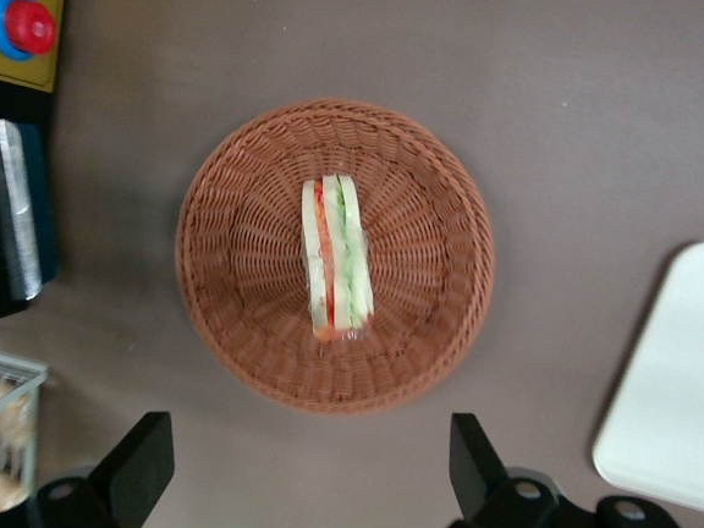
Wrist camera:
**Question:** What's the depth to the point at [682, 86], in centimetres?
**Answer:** About 41.4 centimetres.

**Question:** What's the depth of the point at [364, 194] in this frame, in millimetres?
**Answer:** It's 454 millimetres away.

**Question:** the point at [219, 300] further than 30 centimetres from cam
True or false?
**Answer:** True.

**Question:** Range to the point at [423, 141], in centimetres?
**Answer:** The depth is 40.1 centimetres.

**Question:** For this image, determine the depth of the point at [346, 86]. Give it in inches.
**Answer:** The camera is 17.6 inches from the point at [346, 86].

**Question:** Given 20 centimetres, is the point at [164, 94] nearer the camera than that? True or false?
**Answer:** False.

